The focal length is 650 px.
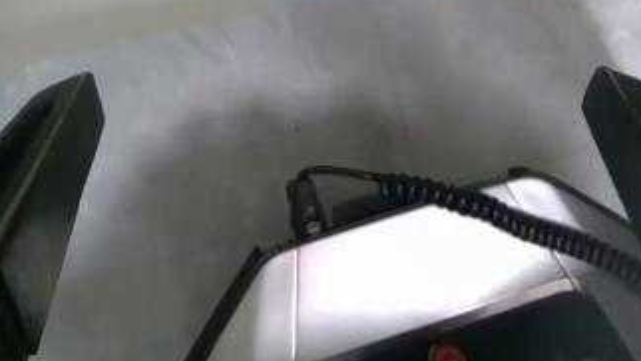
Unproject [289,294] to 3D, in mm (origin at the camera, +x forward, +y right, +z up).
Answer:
(489, -23, -83)

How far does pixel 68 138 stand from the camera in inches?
6.11

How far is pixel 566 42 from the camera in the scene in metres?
0.781

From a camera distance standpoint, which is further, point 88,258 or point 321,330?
point 88,258

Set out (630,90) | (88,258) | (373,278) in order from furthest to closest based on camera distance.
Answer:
(88,258) > (373,278) > (630,90)

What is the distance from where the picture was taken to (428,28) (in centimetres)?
74.8

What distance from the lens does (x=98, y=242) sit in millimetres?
692

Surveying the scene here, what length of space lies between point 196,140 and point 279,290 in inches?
10.64

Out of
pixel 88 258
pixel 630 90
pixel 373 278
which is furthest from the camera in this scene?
pixel 88 258

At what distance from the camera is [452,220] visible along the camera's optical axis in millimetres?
499

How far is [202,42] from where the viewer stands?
696 mm

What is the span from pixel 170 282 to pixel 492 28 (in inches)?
18.52

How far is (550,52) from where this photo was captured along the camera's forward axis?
77.8cm

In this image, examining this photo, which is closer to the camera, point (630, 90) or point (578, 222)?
point (630, 90)

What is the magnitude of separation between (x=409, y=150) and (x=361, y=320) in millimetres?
295

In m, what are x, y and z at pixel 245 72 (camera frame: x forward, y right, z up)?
(0.709, -0.083, 0.120)

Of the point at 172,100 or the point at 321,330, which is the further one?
the point at 172,100

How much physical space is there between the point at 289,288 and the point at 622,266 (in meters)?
0.255

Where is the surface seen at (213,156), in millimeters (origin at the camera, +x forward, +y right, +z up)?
(709, -117, 27)

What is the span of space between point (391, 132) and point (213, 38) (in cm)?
22.6

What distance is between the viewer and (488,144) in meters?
0.769

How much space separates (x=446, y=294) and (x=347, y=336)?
82 mm

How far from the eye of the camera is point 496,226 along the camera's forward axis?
0.504m
